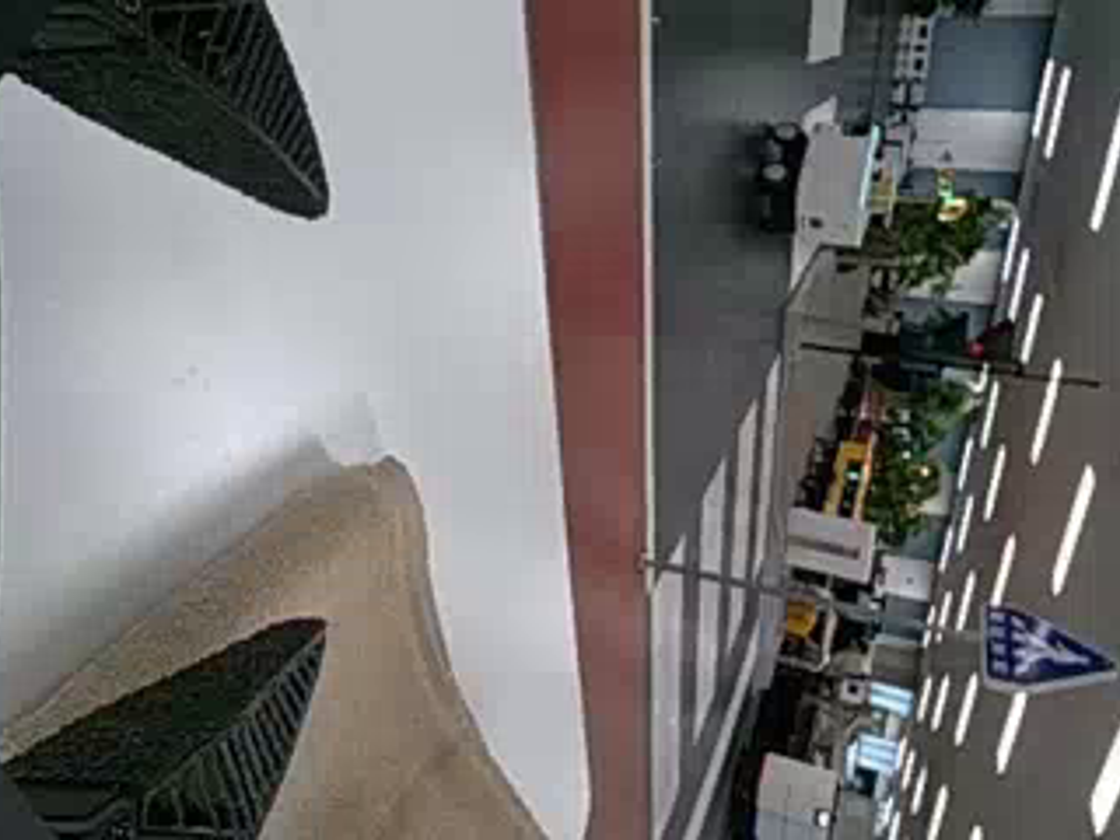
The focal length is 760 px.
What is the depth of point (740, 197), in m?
4.56
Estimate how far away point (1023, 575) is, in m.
7.74
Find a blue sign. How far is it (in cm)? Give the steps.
Location: (1037, 645)
Opposite edges: (985, 649), (1097, 649)
Apparent size = 1097 - 985 = 112 px
Real size ≈ 43.7 cm
Distance from the camera = focal length · real size / apparent size = 760 · 43.7 / 112 = 296.5 cm
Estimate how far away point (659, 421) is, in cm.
374.4
